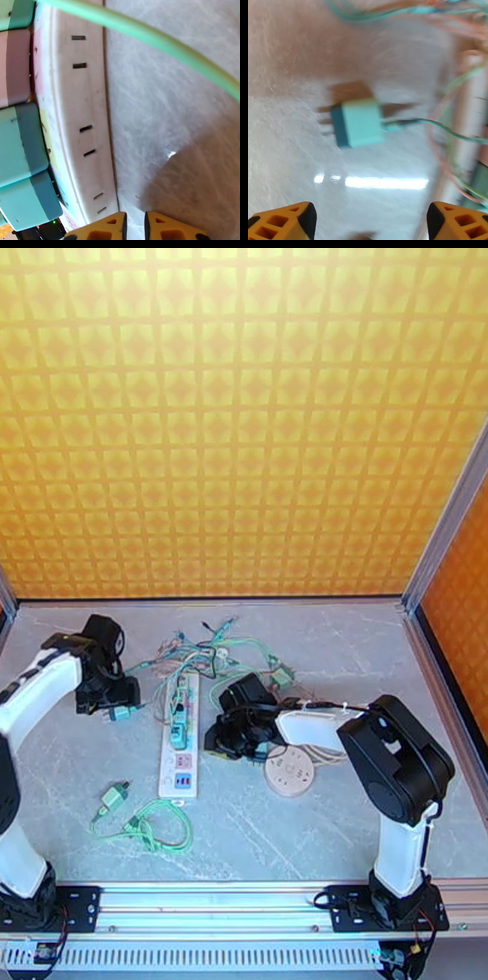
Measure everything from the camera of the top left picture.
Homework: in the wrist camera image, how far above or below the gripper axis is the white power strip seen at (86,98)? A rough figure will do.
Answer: Up: 63 mm
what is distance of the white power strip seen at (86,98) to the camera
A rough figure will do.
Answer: 74 mm
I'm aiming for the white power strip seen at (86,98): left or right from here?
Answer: Left
